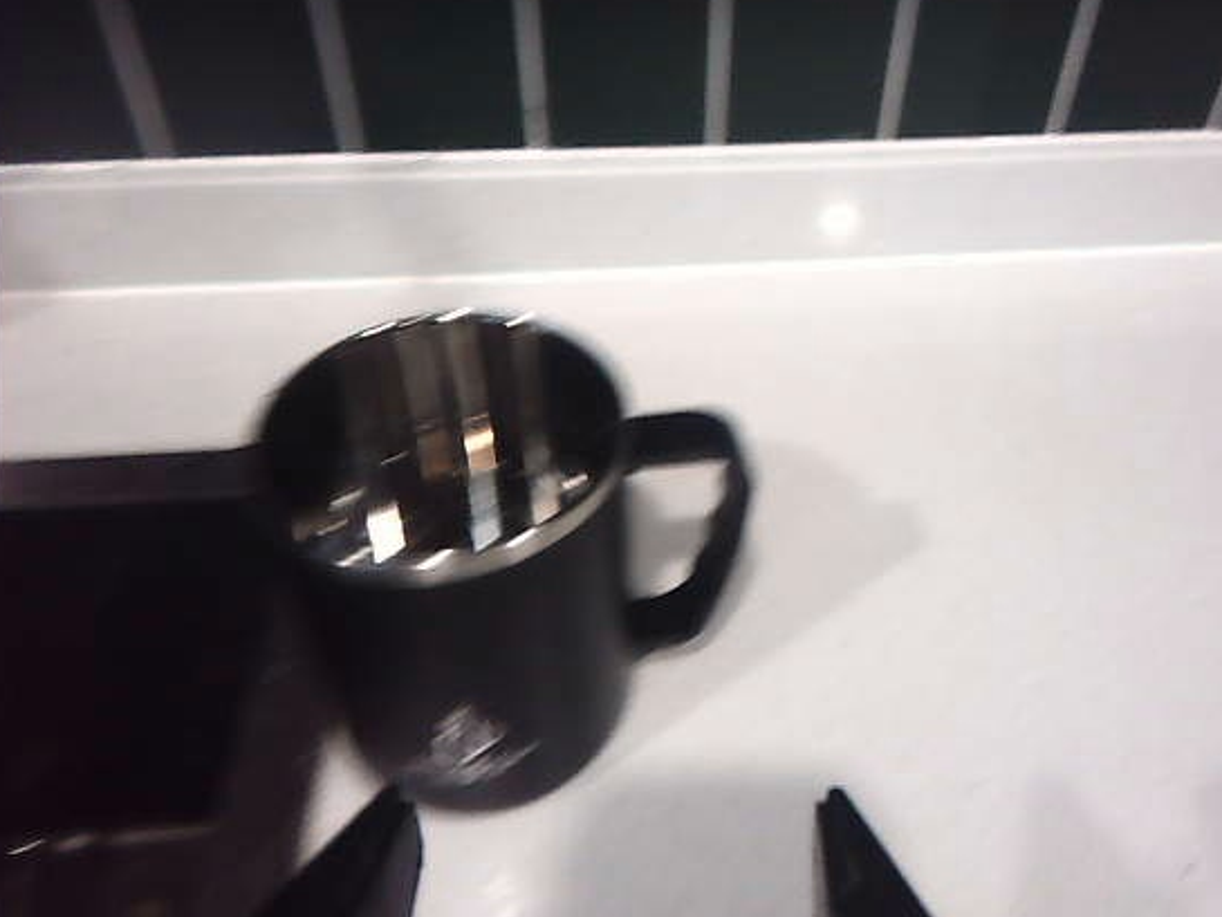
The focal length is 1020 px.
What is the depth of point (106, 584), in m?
0.336
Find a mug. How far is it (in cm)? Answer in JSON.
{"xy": [447, 456], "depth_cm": 28.1}
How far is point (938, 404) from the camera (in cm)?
41.4
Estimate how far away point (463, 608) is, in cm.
21.2
